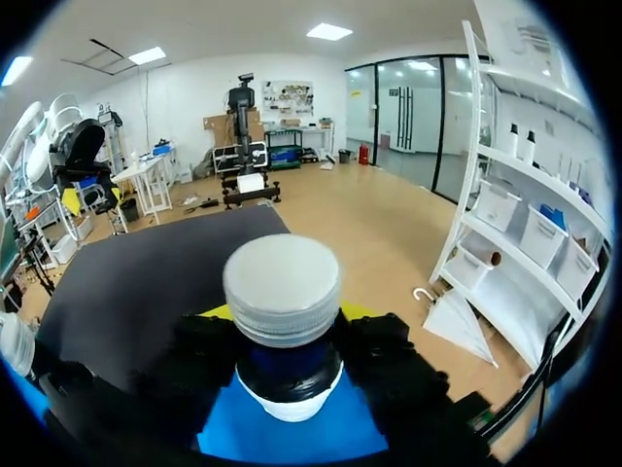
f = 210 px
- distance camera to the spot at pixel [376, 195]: 2.6 m
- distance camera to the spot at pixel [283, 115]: 3.8 m
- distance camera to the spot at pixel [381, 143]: 3.6 m
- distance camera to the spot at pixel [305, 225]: 2.0 m
